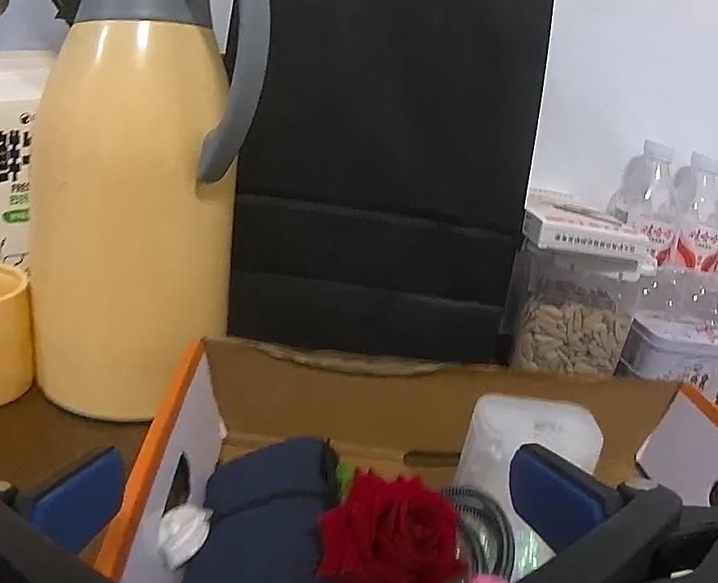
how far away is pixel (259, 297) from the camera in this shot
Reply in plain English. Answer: From where the picture was taken, pixel (259, 297) is about 0.495 metres away.
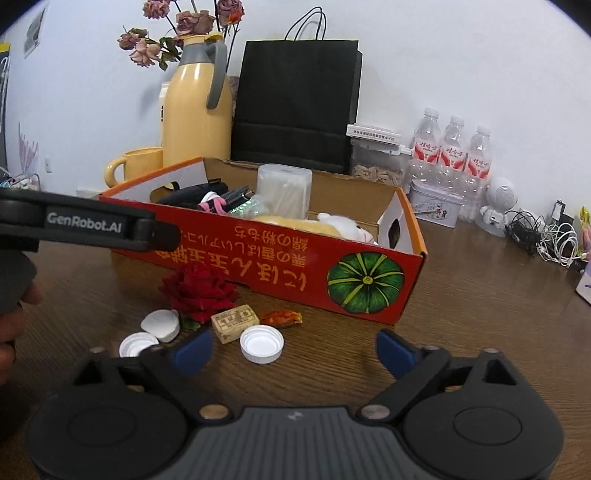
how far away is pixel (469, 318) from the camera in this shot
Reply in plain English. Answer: From where the picture was taken, pixel (469, 318) is about 0.238 metres away.
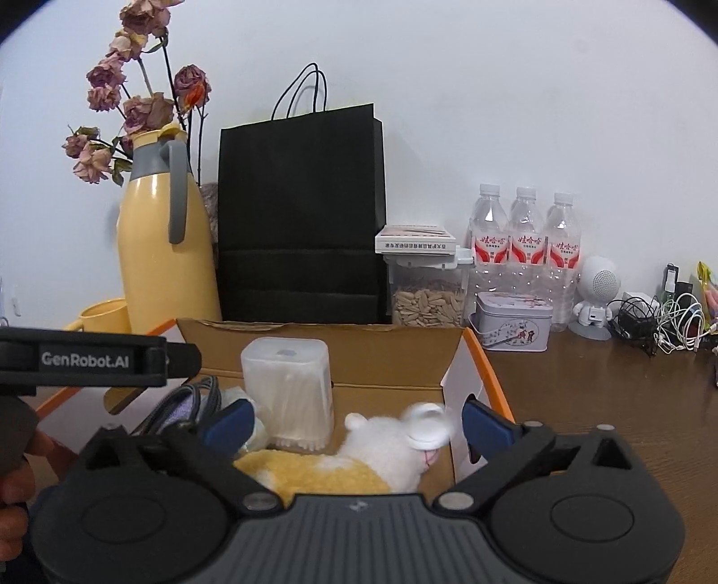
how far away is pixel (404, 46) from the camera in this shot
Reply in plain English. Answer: From where the picture was taken, pixel (404, 46) is about 0.417 metres away.
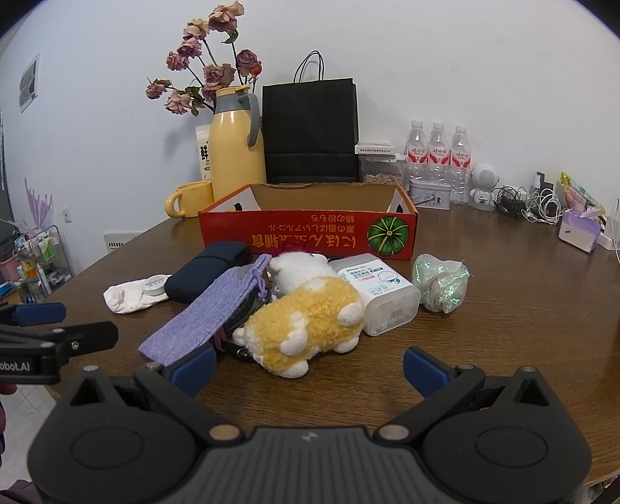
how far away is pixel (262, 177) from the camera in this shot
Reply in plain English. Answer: From where the picture was taken, pixel (262, 177) is about 0.664 metres away.
